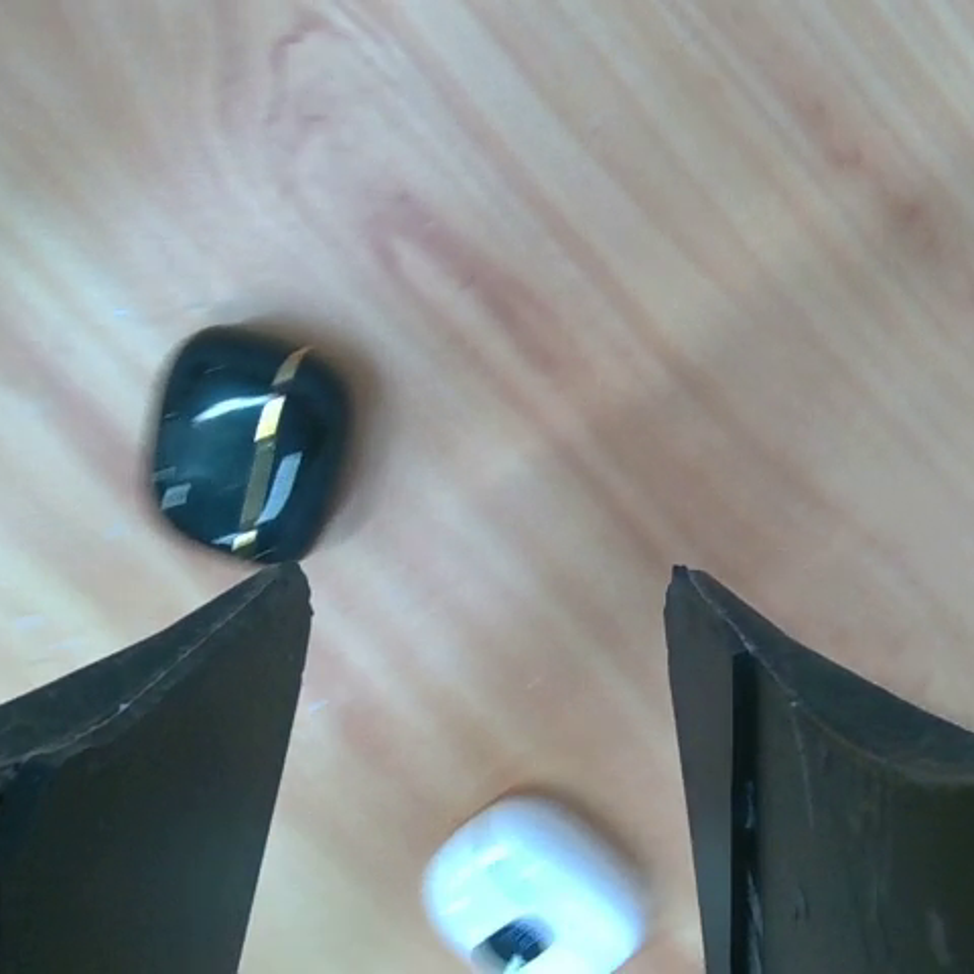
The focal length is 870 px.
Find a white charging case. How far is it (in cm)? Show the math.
Position in the image: (534, 897)
Edge pixels: (425, 885), (638, 885)
Size in the image = 638 - 425 = 213 px
Physical size ≈ 5.5 cm
Depth = focal length * physical size / size in the image = 870 * 5.5 / 213 = 22.5 cm
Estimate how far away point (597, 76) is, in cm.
17.7
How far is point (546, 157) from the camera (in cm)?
18.3
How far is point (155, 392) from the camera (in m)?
0.21
